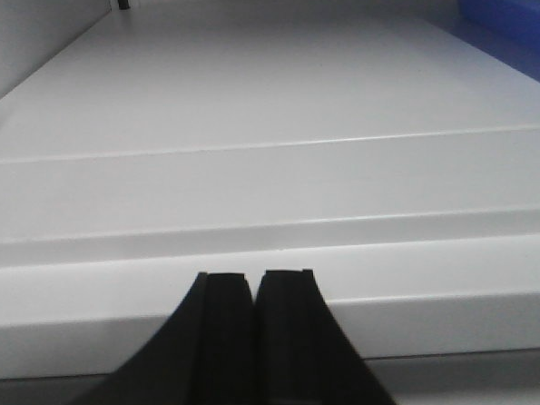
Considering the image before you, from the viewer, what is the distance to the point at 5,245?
167 mm

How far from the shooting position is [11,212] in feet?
0.599

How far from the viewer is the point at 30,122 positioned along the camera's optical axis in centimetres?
25.7

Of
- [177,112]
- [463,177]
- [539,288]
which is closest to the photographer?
[539,288]

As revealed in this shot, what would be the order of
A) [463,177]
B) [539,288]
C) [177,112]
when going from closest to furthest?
1. [539,288]
2. [463,177]
3. [177,112]

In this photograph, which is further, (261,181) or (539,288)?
(261,181)

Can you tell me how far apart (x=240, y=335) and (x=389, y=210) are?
9.7 cm

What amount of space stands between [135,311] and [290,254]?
56 mm

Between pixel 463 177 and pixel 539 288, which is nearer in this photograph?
pixel 539 288

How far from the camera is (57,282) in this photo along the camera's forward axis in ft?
0.526

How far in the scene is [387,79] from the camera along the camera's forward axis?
0.262 metres

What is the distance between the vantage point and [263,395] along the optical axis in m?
0.071

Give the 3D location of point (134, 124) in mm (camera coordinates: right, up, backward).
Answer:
(-69, 40, -226)

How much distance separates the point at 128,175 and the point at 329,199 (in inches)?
3.59

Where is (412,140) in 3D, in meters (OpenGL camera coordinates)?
(0.063, 0.028, -0.202)

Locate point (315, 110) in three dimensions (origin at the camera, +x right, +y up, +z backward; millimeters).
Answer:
(23, 47, -229)

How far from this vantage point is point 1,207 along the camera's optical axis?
0.185 m

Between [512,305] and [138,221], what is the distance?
132 mm

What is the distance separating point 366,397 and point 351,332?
0.273ft

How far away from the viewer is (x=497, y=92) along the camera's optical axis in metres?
0.235

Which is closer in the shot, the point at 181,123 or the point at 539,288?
the point at 539,288

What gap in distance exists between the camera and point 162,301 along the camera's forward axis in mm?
146

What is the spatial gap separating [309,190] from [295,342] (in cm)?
10.0
